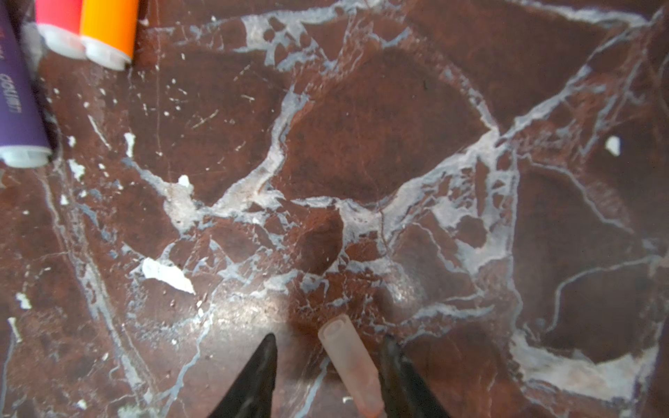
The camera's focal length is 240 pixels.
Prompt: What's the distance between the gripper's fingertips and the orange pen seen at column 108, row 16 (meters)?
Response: Approximately 0.146 m.

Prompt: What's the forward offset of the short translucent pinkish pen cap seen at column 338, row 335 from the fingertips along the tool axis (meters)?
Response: Approximately 0.010 m.

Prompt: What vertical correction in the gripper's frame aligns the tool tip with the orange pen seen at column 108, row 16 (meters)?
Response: Up: 0.109 m.

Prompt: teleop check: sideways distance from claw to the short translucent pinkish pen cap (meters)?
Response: Right: 0.007 m.

